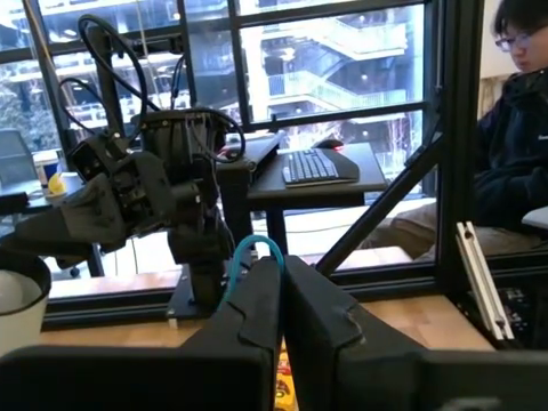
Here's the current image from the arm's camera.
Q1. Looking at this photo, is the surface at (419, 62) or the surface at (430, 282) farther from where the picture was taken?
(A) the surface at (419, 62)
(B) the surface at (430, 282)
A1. (A)

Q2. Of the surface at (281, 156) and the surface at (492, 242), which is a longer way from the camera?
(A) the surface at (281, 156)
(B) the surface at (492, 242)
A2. (A)

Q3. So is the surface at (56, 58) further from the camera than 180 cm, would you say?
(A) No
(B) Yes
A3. (B)

